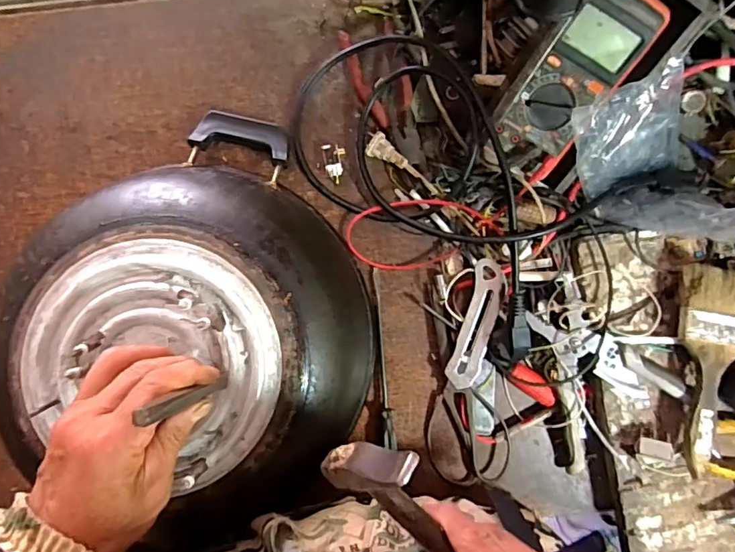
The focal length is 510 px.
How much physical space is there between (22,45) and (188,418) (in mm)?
483

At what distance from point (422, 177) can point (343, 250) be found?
0.366 feet

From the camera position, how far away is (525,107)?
1.598 ft

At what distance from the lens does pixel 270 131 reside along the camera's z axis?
0.54 m

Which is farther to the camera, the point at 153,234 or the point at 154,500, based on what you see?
the point at 153,234

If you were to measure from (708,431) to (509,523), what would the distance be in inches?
8.47

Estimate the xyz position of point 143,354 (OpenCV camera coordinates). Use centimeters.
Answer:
(-15.1, 5.3, 33.8)

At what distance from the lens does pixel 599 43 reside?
17.73 inches

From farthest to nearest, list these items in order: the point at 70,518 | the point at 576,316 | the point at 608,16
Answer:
the point at 576,316 → the point at 608,16 → the point at 70,518

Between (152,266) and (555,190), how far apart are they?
0.39m

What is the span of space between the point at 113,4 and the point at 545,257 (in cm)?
55.6

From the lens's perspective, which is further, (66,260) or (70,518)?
(66,260)

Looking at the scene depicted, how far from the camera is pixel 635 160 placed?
1.662 feet

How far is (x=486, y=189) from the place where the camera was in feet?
1.79

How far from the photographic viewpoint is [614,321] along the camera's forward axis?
53.0 cm

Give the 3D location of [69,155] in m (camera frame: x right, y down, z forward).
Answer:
(-0.324, -0.131, 0.534)

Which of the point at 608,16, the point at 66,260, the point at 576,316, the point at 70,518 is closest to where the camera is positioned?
the point at 70,518

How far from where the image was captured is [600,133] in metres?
0.47

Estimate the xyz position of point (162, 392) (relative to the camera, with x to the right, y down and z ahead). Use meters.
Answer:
(-0.123, 0.069, 0.302)

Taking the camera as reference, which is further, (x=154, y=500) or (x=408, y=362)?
(x=408, y=362)

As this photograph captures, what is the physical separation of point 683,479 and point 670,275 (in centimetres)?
20.6

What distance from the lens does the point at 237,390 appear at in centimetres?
39.9

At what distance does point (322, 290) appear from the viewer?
0.43 meters
